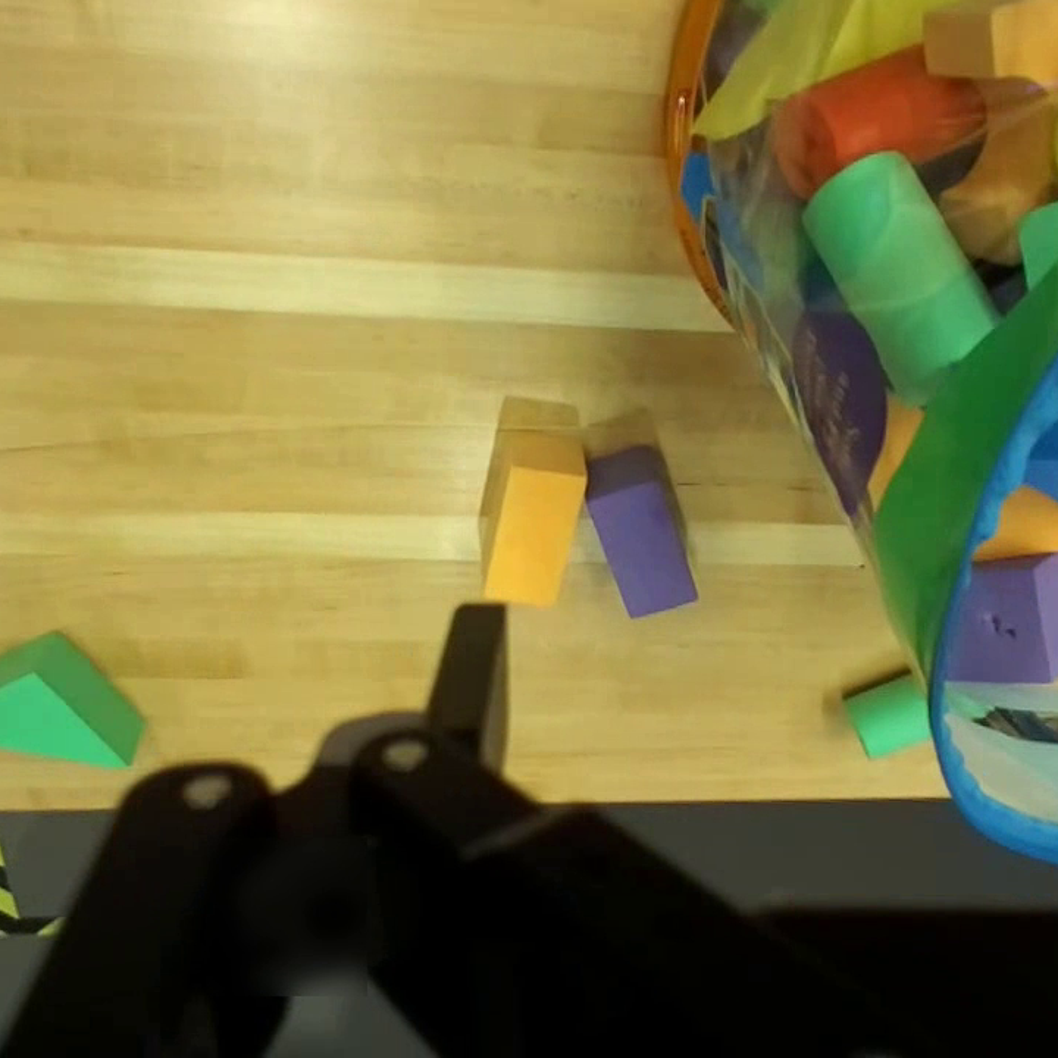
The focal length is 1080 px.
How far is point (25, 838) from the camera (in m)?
2.088
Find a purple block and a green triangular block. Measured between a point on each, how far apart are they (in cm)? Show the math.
Purple block: at (629, 490), depth ≈ 51.6 cm
Green triangular block: at (28, 703), depth ≈ 53.4 cm
Difference in the image plane ≈ 31.5 cm
Depth difference = 53.4 − 51.6 = 1.8 cm
Distance = √(difference in the image plane² + depth difference²) = √(31.5² + 1.8²) = 31.6 cm
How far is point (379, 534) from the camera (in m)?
0.546
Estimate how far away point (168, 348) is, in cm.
49.0
